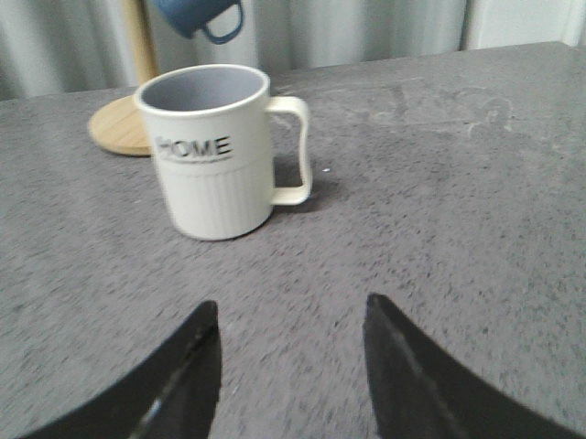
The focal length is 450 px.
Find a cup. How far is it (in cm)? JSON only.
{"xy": [204, 113], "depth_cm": 25.1}
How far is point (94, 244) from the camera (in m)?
0.317
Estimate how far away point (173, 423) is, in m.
0.070
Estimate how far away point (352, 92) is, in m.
0.506
